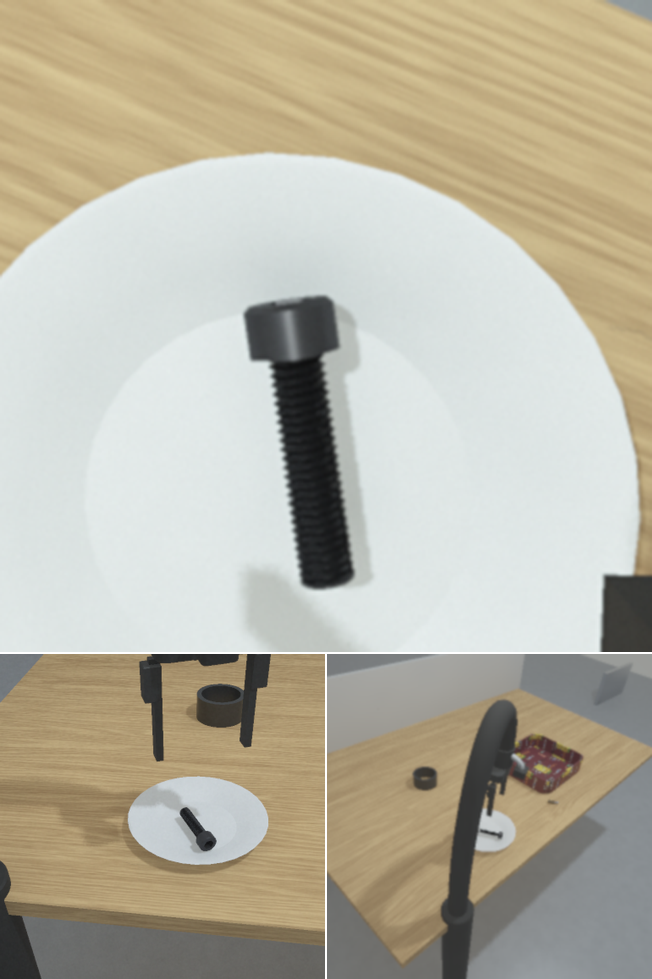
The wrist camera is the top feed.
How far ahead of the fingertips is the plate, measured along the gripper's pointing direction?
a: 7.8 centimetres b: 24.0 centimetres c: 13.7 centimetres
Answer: c
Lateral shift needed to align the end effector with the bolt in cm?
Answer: Right: 0.6 centimetres.
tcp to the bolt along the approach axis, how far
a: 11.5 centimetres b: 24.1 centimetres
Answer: a
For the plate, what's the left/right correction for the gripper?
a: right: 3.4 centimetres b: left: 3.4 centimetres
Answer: b
